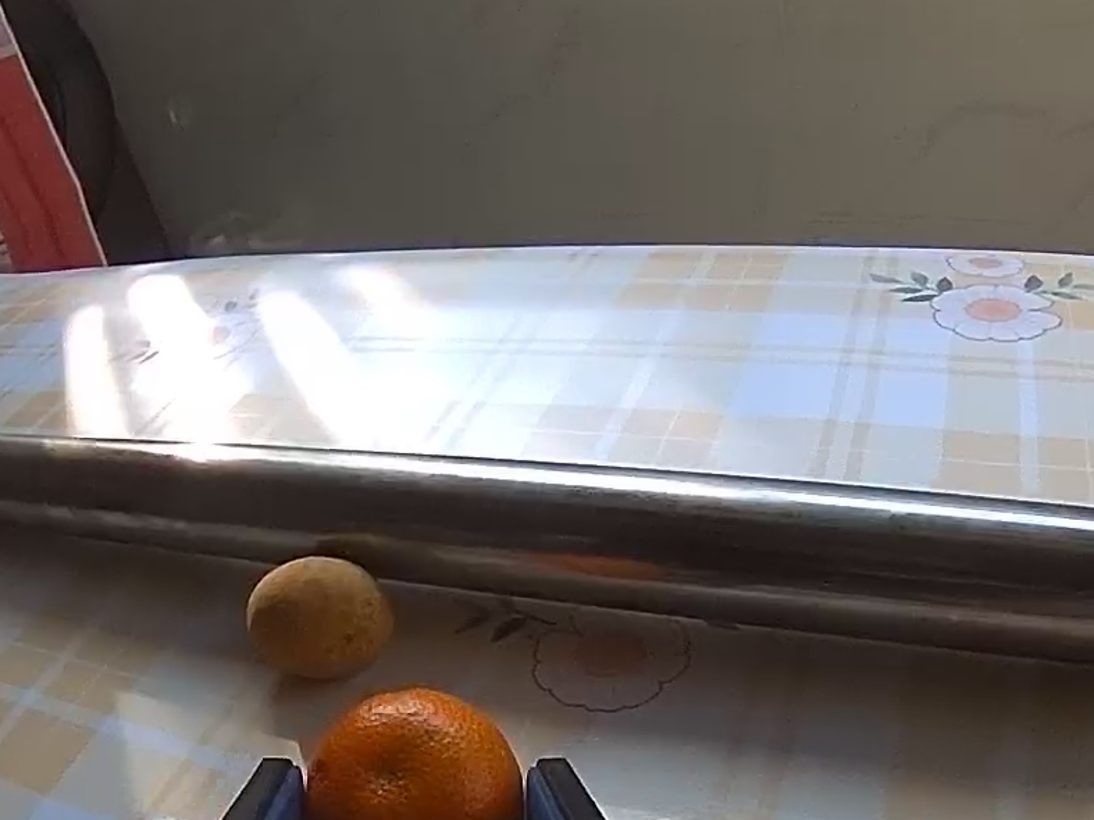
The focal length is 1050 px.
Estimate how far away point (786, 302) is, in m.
0.32
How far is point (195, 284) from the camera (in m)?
0.47
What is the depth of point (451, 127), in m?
1.47
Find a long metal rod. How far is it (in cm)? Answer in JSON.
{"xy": [1061, 581], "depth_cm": 16.4}
